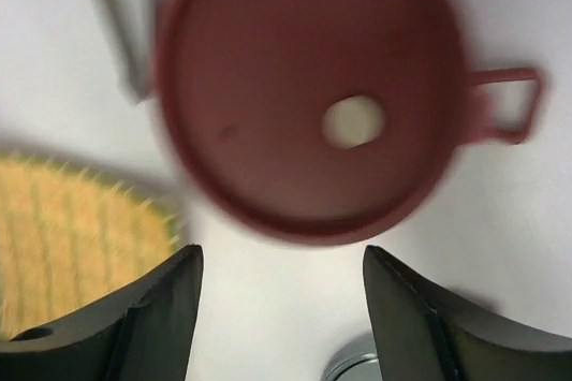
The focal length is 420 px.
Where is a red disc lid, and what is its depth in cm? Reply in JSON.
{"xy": [286, 34], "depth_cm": 18.1}
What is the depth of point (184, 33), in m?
0.195
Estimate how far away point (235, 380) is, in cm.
35.9
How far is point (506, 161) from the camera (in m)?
0.228
